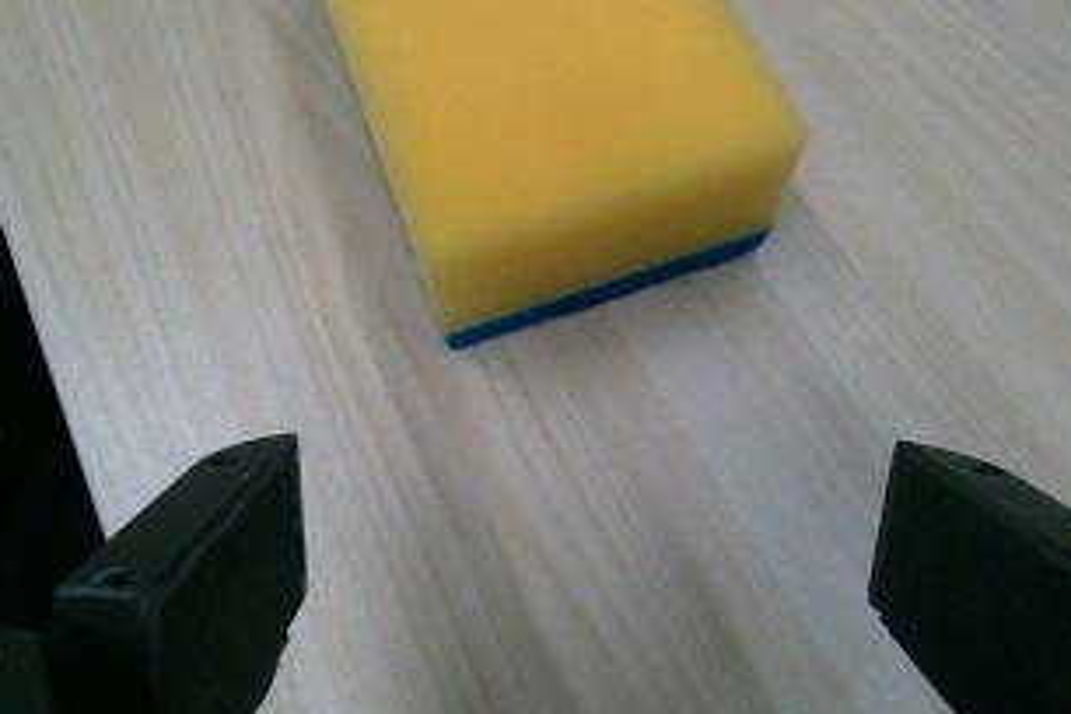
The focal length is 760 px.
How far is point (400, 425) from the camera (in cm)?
14.9
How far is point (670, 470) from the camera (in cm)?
14.4
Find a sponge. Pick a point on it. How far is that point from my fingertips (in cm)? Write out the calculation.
Where the fingertips would meet: at (573, 463), depth ≈ 11.2 cm
Sponge: at (589, 131), depth ≈ 12.8 cm
Forward = object depth - fingertip depth = 12.8 - 11.2 = 1.6 cm
Right of the fingertips ≈ 0.4 cm
Down from the fingertips ≈ -5.5 cm
Straight-line distance = √(forward² + right² + down²) = √(1.6² + 0.4² + (-5.5)²) = 5.7 cm
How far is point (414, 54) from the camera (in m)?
0.134
